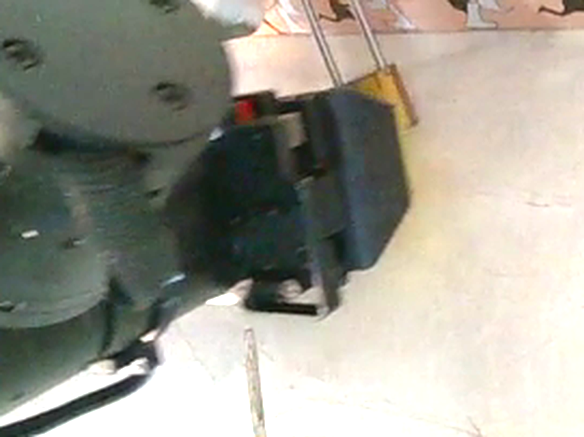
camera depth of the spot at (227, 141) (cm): 24.3
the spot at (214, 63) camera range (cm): 16.3
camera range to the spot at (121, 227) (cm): 15.3
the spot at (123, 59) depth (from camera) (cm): 14.9
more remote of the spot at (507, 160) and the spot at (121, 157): spot at (507, 160)
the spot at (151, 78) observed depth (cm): 15.0
